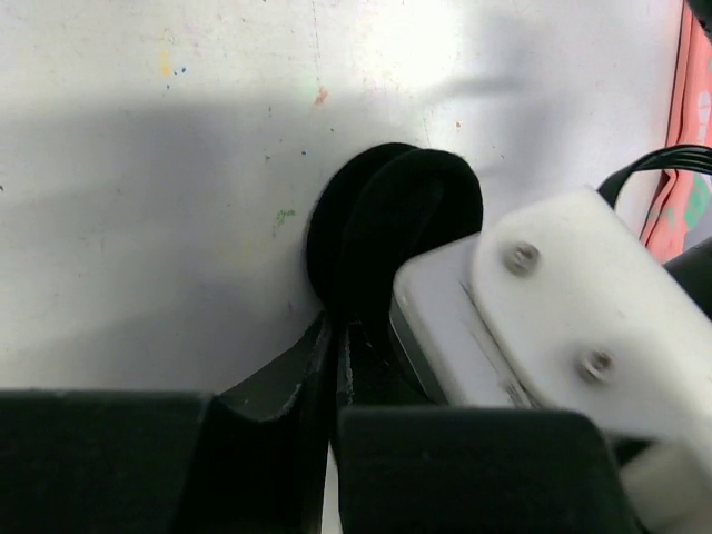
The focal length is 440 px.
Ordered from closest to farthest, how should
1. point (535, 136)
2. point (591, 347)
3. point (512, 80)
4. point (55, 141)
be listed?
1. point (591, 347)
2. point (55, 141)
3. point (512, 80)
4. point (535, 136)

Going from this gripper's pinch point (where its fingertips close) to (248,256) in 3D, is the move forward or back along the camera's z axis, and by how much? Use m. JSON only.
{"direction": "back", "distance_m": 0.021}

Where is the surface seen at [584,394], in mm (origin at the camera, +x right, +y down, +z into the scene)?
(33, 18, 62)

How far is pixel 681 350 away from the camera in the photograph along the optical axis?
6.5 centimetres

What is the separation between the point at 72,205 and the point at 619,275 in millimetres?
110

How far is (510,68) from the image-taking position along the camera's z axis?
0.663 feet

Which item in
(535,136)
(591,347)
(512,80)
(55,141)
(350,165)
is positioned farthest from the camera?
(535,136)

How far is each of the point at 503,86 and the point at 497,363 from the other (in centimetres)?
17.3

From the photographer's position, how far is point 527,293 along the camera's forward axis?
2.81 inches

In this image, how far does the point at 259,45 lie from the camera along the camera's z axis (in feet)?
0.390

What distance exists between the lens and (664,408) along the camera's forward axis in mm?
60

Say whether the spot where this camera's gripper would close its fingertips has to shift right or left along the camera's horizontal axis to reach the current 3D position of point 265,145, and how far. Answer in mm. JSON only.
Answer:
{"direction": "left", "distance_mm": 20}

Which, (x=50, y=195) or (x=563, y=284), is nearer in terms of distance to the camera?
(x=563, y=284)

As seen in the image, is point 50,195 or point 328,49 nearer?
point 50,195

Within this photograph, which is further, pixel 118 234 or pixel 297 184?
pixel 297 184

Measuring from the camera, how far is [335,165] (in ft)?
0.471

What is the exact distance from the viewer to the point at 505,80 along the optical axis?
0.202m

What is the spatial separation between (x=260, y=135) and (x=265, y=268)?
39mm

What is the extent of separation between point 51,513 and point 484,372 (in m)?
0.056

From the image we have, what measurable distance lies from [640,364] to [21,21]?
12.7cm

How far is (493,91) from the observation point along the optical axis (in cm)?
19.6

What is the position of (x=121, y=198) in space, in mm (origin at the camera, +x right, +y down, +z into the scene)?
(-55, -17, 103)

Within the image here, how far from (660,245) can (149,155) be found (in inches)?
16.85

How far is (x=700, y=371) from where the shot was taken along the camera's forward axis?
63 millimetres

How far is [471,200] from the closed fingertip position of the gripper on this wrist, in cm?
7.1

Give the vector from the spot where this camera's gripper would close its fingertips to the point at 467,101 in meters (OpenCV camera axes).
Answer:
(0.054, -0.089, 0.036)

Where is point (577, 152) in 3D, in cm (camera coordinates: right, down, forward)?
(13.8, -7.2, 26.7)
